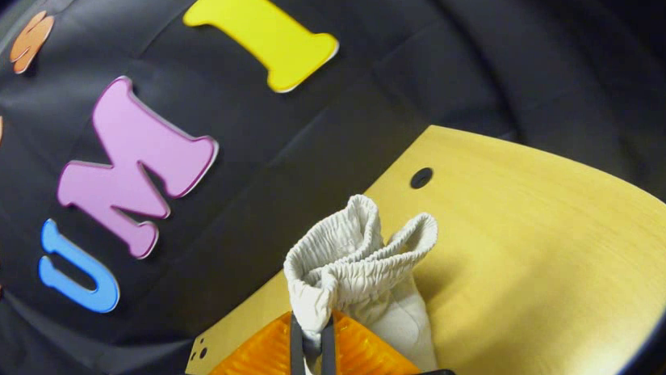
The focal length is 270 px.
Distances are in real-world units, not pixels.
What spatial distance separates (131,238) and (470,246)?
2.293ft

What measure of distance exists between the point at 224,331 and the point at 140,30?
0.92 m

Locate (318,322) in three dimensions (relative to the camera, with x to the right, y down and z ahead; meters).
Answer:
(-0.005, 0.070, 0.105)

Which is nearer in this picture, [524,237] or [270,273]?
[524,237]

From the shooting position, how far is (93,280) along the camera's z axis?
17.91 inches

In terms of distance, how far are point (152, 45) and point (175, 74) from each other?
11.4 cm

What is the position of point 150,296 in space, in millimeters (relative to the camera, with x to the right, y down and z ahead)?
(-526, 360, 557)

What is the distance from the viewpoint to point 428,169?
0.47m

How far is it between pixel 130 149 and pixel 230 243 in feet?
1.19

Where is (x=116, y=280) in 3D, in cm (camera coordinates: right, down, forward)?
(-60.2, 29.5, 49.4)

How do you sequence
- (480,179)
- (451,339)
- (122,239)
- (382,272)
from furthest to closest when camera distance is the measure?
(122,239) → (480,179) → (451,339) → (382,272)

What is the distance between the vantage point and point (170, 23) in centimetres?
39.0

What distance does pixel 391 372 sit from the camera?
69 millimetres

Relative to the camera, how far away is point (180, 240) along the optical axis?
1.810 feet

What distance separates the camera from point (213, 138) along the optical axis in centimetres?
51.4

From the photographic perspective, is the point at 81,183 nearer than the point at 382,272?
No

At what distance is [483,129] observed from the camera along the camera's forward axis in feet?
2.17

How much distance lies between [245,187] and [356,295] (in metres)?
0.50

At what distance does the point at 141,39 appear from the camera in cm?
37.5

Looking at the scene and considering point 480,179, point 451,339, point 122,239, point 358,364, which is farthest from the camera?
point 122,239

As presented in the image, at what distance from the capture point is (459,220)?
12.25 inches

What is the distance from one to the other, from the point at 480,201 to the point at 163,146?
1.981 ft

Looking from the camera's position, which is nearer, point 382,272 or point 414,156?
point 382,272
